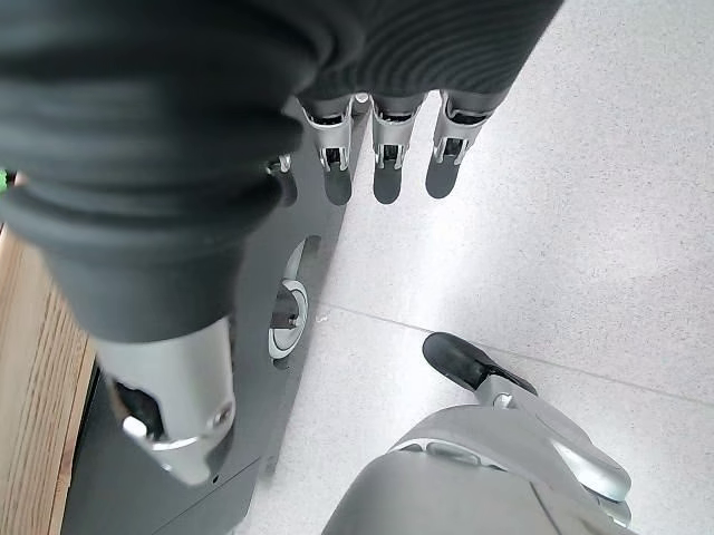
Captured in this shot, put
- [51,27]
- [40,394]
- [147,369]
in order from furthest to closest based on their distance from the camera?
[40,394] > [147,369] > [51,27]

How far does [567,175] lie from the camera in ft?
1.98

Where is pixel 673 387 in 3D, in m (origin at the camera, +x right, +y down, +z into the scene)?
(0.498, 0.151, 0.521)

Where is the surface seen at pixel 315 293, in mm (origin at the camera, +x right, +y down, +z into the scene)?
(-48, 15, 675)

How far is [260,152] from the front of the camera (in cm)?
5.7

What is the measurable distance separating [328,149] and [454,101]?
59 millimetres

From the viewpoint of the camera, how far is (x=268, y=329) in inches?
19.37

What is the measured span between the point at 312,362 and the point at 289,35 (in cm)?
63.1

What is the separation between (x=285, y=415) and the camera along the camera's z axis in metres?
0.65

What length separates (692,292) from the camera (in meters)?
0.53

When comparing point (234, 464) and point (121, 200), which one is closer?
point (121, 200)

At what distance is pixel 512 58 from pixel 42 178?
0.10 metres

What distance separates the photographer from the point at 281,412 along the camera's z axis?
2.147 ft

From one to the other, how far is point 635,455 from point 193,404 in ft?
2.25

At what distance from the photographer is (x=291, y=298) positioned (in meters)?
0.55

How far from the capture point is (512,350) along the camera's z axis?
1.906ft

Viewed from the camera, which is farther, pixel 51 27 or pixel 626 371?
pixel 626 371

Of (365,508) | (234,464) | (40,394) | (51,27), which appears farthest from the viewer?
(234,464)

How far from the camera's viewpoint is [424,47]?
0.07m

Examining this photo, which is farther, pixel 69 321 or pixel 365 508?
pixel 69 321

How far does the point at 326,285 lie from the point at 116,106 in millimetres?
630

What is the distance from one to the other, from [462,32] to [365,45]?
2.0 centimetres

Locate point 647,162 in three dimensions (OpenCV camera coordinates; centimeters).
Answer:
(50.6, -20.4, 57.5)
